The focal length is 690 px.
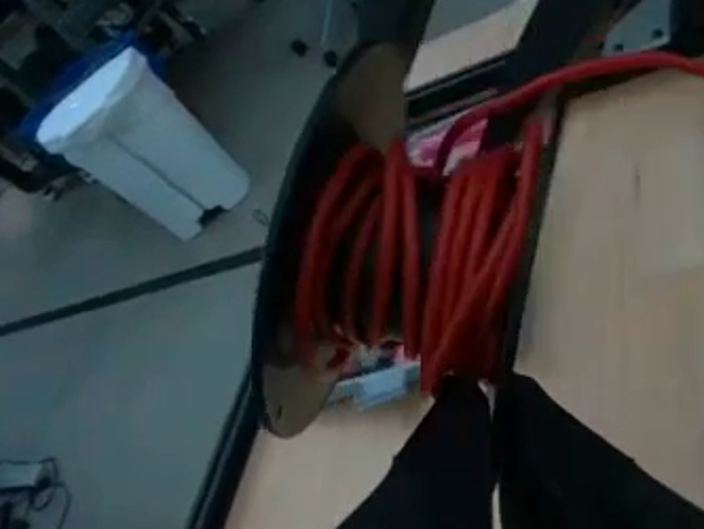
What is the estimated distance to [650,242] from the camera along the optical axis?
1.371 ft

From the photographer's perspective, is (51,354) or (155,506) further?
(51,354)

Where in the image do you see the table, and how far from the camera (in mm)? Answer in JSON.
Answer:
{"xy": [692, 307], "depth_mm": 370}

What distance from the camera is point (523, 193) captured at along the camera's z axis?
0.348ft

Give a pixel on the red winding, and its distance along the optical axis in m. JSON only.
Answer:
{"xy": [419, 252], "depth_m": 0.111}

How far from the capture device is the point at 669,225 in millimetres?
415

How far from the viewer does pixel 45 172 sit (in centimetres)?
409.1

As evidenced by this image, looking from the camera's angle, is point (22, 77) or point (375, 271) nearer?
point (375, 271)

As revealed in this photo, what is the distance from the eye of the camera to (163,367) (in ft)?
7.913

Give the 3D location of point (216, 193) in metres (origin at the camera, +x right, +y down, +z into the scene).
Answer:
(-0.523, -0.277, 2.817)

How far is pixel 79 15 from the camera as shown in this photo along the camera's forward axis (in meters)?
3.422

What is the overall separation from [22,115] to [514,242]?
4192 mm

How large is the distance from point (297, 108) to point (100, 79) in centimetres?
82.1

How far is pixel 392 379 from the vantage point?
1.490 feet

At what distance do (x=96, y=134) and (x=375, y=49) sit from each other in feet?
8.329

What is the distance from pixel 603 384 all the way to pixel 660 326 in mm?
47

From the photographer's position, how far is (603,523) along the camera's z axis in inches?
2.34

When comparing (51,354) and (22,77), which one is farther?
(22,77)

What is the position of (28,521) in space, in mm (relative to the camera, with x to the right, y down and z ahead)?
(-1041, 838, 2333)
